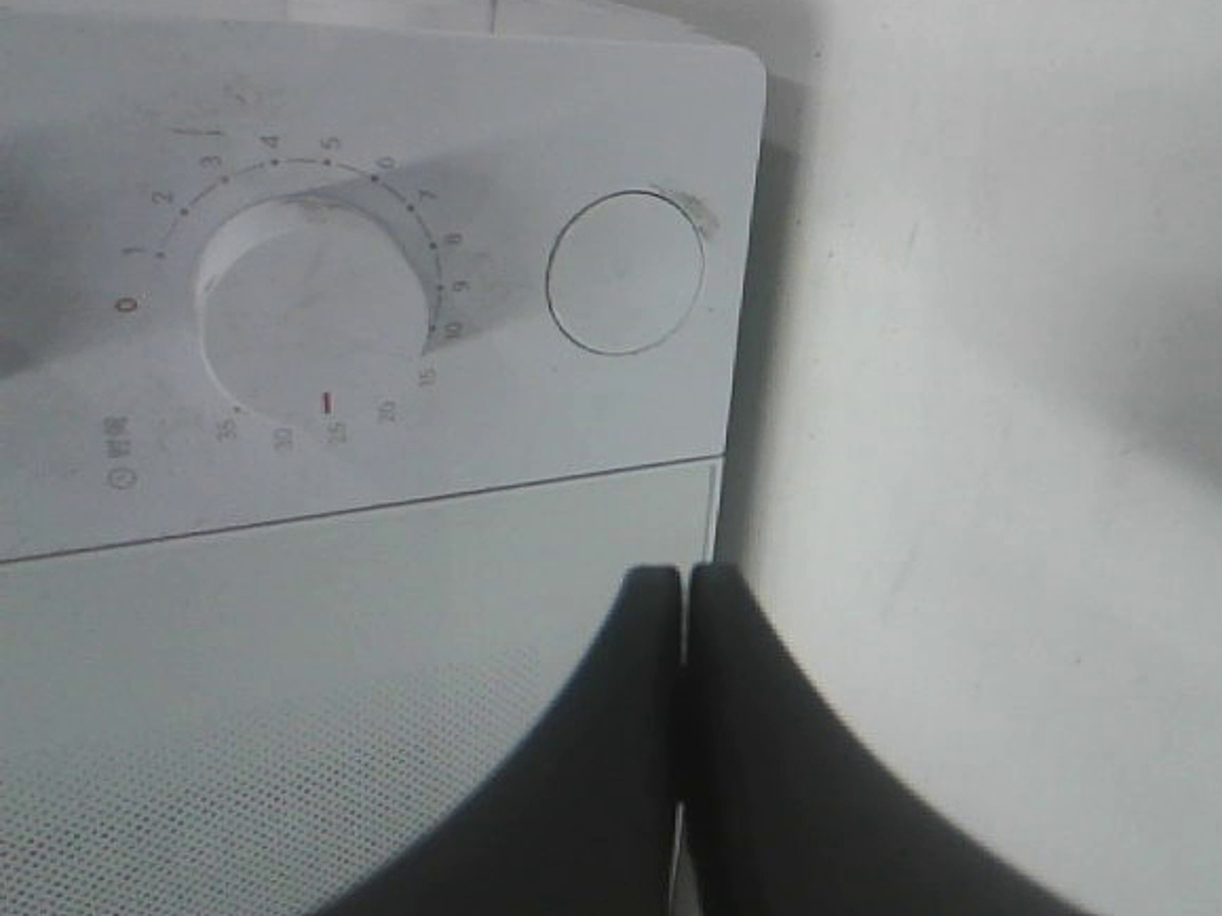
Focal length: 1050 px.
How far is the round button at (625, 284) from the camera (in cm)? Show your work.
Physical size ≈ 3.5 cm
Opposite edges: (625, 191), (625, 353)
Size in the image = 353 - 191 = 162 px
Depth = focal length × physical size / size in the image = 1050 × 3.5 / 162 = 22.7 cm
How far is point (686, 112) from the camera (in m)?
0.211
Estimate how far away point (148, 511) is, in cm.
19.4
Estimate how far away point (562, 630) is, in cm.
24.7
